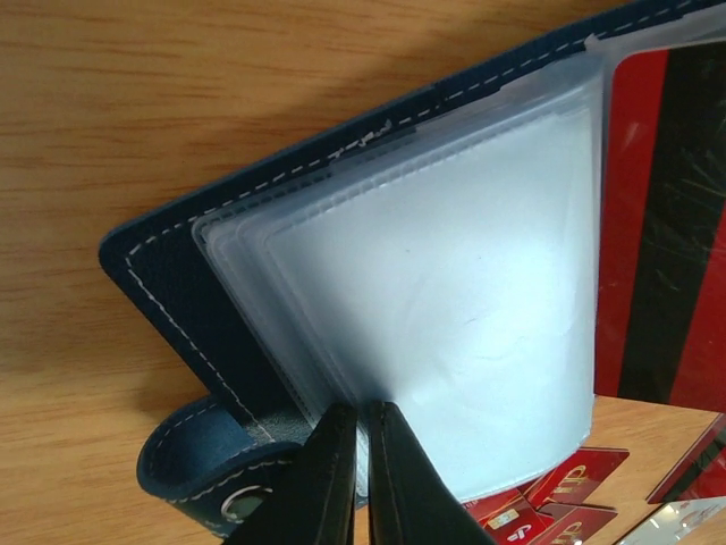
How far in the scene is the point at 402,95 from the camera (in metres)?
0.069

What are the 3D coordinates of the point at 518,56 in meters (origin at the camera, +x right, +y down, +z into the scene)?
(0.025, -0.033, 0.068)

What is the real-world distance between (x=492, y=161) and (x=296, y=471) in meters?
0.055

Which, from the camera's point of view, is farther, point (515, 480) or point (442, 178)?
point (515, 480)

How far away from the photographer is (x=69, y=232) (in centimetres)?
6.7

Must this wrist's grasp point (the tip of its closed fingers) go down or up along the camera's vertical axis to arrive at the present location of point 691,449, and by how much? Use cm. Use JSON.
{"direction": "down", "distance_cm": 3.9}

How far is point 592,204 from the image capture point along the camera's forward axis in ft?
0.256

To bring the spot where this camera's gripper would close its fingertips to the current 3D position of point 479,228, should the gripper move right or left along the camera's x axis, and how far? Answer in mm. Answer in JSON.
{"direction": "right", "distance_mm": 19}

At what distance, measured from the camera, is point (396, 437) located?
7.5cm

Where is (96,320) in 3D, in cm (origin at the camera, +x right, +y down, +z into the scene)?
(-4.6, 0.9, 7.6)

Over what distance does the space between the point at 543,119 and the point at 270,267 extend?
0.048 metres

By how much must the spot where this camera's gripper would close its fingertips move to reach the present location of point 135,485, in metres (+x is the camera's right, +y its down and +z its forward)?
(-0.052, 0.016, 0.006)

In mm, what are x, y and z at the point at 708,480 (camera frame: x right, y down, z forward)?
(159, 96, 201)

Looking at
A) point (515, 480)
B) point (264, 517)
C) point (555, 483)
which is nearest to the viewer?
point (264, 517)

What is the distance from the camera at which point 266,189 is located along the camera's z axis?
0.224 ft

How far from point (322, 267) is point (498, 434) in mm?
67

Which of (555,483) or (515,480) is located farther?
(555,483)

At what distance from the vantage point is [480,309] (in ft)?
0.275

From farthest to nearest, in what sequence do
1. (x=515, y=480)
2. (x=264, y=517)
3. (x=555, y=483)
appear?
1. (x=555, y=483)
2. (x=515, y=480)
3. (x=264, y=517)

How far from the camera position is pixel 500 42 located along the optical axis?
0.229 ft

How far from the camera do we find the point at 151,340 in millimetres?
82

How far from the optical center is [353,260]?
72 millimetres

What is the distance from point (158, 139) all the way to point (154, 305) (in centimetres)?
2.7

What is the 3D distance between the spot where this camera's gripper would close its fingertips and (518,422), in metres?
0.040

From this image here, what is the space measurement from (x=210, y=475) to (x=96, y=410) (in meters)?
0.031

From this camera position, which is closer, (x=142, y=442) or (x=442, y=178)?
(x=442, y=178)
